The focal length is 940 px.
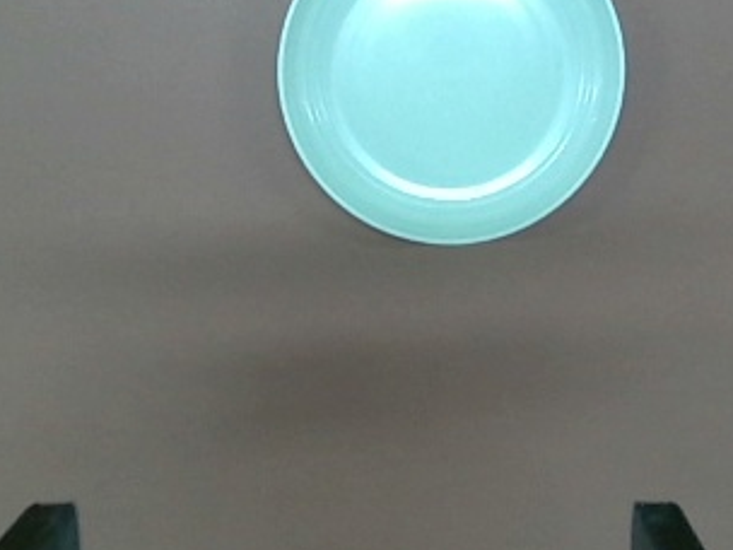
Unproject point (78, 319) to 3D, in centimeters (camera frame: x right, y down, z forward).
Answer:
(-17.5, 2.6, 58.7)

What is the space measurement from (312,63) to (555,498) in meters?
0.31

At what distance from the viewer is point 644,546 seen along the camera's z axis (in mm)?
146

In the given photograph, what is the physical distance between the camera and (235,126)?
0.56m

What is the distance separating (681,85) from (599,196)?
8.3cm

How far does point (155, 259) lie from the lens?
57.7cm

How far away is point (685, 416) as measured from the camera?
0.60 meters

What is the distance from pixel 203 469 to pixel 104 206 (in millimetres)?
176

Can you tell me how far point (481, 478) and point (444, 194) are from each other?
0.19 metres

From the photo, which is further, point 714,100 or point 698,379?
point 698,379

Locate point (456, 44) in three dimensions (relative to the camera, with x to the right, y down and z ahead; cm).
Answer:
(5.3, -13.5, 53.6)

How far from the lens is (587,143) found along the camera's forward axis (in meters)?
0.53

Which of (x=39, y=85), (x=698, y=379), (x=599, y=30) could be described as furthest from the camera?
(x=698, y=379)

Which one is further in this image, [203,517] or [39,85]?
[203,517]

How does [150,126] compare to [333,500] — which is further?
[333,500]

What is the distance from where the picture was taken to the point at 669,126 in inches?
21.67

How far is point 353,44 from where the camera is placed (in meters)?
0.54

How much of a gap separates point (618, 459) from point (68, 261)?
1.195ft

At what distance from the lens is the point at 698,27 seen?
53.5 cm

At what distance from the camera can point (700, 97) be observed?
546 mm

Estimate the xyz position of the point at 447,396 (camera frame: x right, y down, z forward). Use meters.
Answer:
(0.051, 0.075, 0.595)

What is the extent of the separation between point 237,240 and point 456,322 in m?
0.14

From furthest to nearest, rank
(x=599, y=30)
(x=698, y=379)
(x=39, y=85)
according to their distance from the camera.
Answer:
(x=698, y=379)
(x=39, y=85)
(x=599, y=30)
